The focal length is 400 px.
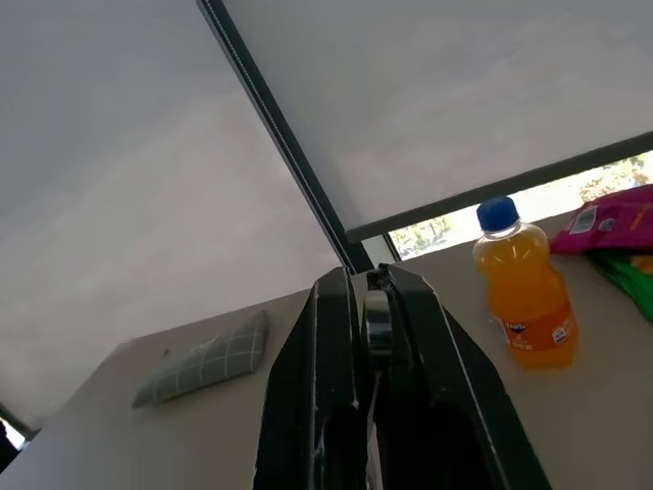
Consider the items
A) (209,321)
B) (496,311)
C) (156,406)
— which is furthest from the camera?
(209,321)

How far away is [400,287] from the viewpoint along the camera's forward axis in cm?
8.3

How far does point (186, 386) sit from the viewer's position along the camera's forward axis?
58.6 cm

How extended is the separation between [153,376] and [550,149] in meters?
0.732

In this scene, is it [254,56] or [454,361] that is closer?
[454,361]

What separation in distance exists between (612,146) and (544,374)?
484 mm

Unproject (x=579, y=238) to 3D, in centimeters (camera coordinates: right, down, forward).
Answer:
(26.0, -0.5, 40.4)

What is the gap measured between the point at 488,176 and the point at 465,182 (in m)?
0.039

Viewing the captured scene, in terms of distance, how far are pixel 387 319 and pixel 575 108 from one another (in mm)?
708

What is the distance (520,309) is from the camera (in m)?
0.306

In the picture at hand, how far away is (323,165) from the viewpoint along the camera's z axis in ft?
2.599

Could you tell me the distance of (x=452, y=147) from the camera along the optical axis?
70.7 centimetres

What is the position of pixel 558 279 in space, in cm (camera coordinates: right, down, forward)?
(18.1, 2.8, 30.5)

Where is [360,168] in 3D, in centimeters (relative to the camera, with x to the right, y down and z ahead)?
(7.7, -14.2, 77.6)

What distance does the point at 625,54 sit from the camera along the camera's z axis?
57.2cm

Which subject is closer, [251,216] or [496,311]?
[496,311]

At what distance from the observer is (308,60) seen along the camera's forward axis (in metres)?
0.700

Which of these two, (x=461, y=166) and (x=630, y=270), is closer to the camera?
(x=630, y=270)

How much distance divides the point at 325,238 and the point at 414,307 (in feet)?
2.621

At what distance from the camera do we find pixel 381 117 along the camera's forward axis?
714 millimetres

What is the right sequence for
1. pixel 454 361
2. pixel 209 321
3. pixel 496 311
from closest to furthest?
1. pixel 454 361
2. pixel 496 311
3. pixel 209 321

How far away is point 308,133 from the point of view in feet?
2.520

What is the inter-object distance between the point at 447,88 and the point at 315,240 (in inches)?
15.76
